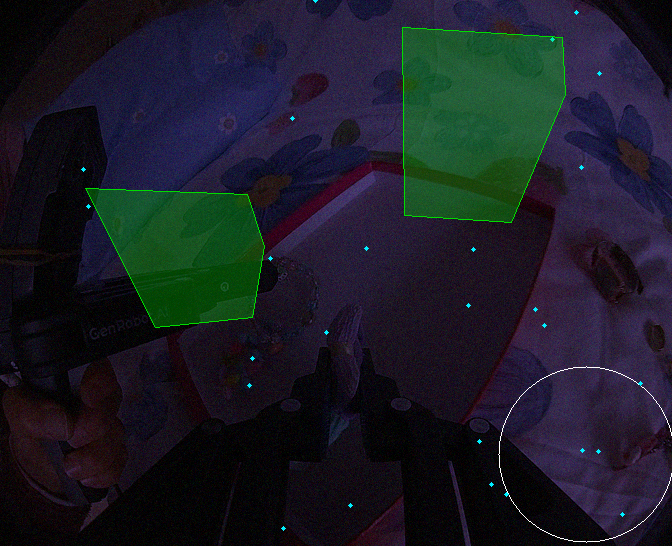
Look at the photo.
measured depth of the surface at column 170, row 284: 8.4 cm
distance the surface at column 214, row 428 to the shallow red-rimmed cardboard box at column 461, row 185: 25.7 cm
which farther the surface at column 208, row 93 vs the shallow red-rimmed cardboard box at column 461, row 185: the surface at column 208, row 93
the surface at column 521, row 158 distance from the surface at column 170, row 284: 36.0 cm
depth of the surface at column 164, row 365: 18.3 cm
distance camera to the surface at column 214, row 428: 6.2 cm
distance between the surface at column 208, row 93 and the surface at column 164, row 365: 59.0 cm
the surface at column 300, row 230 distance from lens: 24.9 cm
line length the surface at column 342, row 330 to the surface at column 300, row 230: 16.2 cm
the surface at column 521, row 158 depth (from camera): 23.1 cm
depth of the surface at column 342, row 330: 11.1 cm
